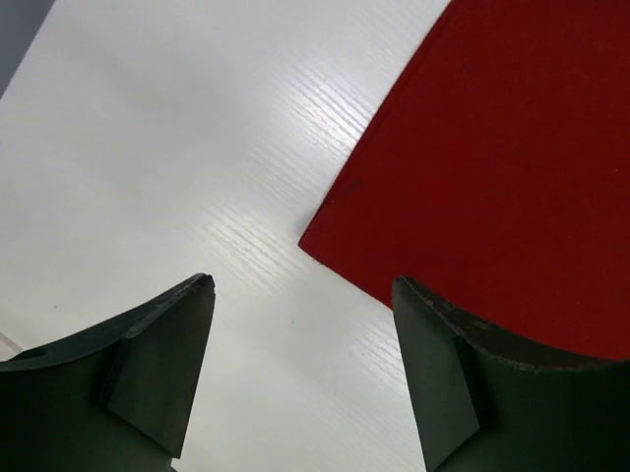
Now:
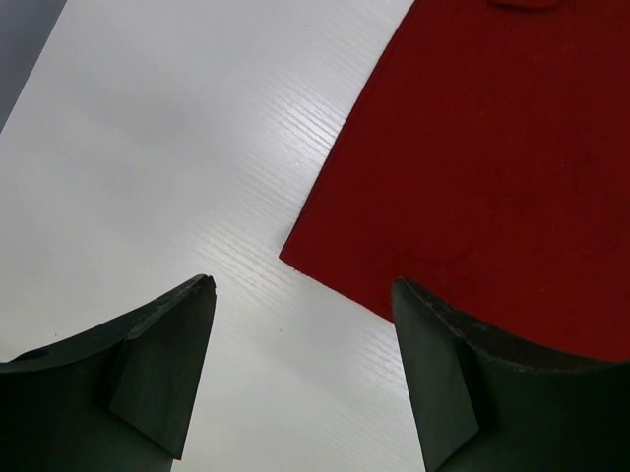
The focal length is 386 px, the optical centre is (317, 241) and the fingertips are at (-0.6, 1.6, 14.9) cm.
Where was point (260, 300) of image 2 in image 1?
[273, 288]
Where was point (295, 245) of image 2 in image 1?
[316, 233]
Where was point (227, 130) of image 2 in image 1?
[253, 103]
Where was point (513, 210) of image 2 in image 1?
[556, 214]
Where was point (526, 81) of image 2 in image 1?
[586, 73]
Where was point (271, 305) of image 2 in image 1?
[284, 294]
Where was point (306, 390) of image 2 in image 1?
[313, 387]
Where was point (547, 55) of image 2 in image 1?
[615, 45]
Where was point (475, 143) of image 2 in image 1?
[523, 137]
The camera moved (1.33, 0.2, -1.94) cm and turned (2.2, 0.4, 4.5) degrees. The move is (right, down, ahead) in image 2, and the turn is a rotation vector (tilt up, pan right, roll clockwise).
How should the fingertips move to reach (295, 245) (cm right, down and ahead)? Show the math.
Match in image 1: (316, 233)
Lens distortion: small
Without the rotation = (316, 233) rotated by (-2.2, -0.4, -4.5) degrees = (313, 248)
Shift in x = 313 - 295 = 18 px
Pixels from centre = 313 - 317 = -4 px
Depth = (focal length * move right - pixels from centre * move ahead) / shift = (386 * 1.33 - (-4) * (-1.94)) / 18 = (513.38 - 7.76) / 18 = 505.62 / 18 = 28.1 cm
Right of the camera = (x - centre x) * depth / focal length = (295 - 317) * 28.1 / 386 = -1.6 cm
Down from the camera = (y - centre y) * depth / focal length = (245 - 241) * 28.1 / 386 = 0.3 cm
Offset = (right, down, depth) - fingertips = (-1.6, 0.3, 28.1) - (-0.6, 1.6, 14.9) = (-1.0, -1.3, 13.2) cm
Between the fingers? no
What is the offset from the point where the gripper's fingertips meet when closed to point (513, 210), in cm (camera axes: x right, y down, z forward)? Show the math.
Match in image 1: (556, 214)
Lens distortion: small
Without the rotation = (556, 214) rotated by (-2.2, -0.4, -4.5) degrees = (549, 211)
Shift in x = 549 - 513 = 36 px
Pixels from centre = 549 - 317 = 232 px
Depth = (focal length * move right - pixels from centre * move ahead) / shift = (386 * 1.33 - 232 * (-1.94)) / 36 = (513.38 - (-450.08)) / 36 = 963.46 / 36 = 26.8 cm
Right of the camera = (x - centre x) * depth / focal length = (513 - 317) * 26.8 / 386 = 13.6 cm
Down from the camera = (y - centre y) * depth / focal length = (210 - 241) * 26.8 / 386 = -2.2 cm
Offset = (right, down, depth) - fingertips = (13.6, -2.2, 26.8) - (-0.6, 1.6, 14.9) = (14.2, -3.8, 11.9) cm
Between the fingers? no
